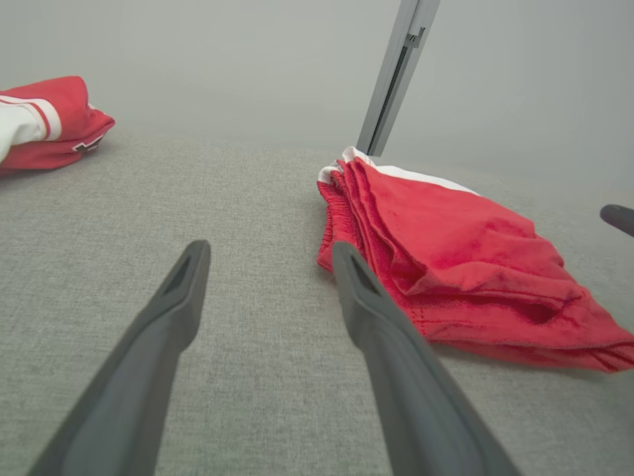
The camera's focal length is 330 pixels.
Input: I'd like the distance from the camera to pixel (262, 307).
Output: 0.186 metres
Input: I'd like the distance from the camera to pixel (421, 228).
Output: 0.222 metres
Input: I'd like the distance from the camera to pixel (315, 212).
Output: 0.273 metres
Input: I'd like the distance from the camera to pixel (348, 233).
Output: 0.215 metres
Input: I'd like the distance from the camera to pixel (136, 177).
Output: 0.263 metres
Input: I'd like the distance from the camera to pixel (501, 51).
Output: 0.634 metres
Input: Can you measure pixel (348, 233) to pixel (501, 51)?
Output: 0.641 metres
